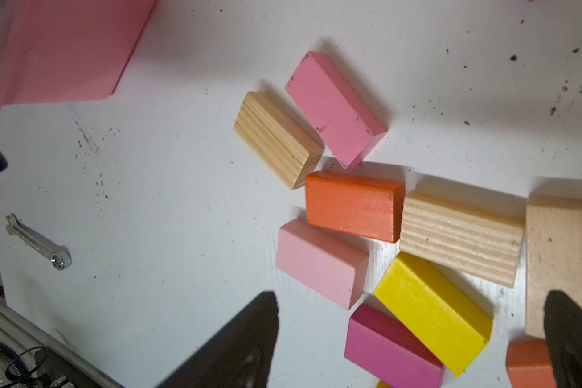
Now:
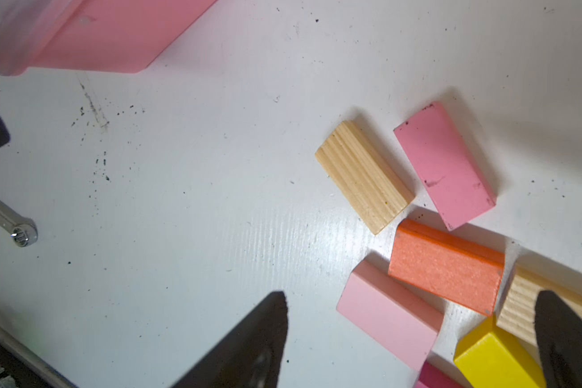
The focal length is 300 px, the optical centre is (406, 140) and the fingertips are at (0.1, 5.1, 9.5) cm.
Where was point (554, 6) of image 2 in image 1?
out of view
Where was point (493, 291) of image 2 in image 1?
[391, 217]
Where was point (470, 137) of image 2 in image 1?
[355, 79]
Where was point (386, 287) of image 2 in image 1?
[311, 238]
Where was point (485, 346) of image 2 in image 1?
[394, 272]
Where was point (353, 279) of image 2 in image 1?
[283, 235]
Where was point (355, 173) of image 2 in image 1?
[265, 136]
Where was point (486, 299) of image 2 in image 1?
[387, 226]
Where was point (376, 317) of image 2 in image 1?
[305, 265]
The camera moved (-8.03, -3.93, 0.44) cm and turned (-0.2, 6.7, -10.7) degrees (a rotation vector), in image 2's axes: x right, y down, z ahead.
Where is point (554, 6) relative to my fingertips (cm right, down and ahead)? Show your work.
Match in image 1: out of view, so can't triangulate
Depth by eye ≈ 15.3 cm
Right of the camera ≈ 7.5 cm
Down from the camera ≈ -6.4 cm
Offset = (right, down, depth) - fingertips = (7.5, -6.4, 15.3) - (0.1, 5.1, 9.5) = (7.4, -11.5, 5.8) cm
Between the fingers? no
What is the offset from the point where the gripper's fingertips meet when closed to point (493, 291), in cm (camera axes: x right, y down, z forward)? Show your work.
Match in image 1: (391, 217)
Lens distortion: small
With the camera's turn undone = (391, 217) rotated by (0.2, -6.7, 10.7) degrees = (341, 210)
Shift in x = 341 - 493 = -152 px
Pixels from centre = 341 - 406 = -65 px
Depth = (focal length * move right - pixels from centre * move ahead) / shift = (300 * (-8.03) - (-65) * 0.44) / (-152) = (-2409 - (-28.6)) / (-152) = -2380.4 / (-152) = 15.7 cm
Right of the camera ≈ 4.5 cm
Down from the camera ≈ 7.3 cm
Offset = (right, down, depth) - fingertips = (4.5, 7.3, 15.7) - (0.1, 5.1, 9.5) = (4.4, 2.2, 6.2) cm
Between the fingers? no
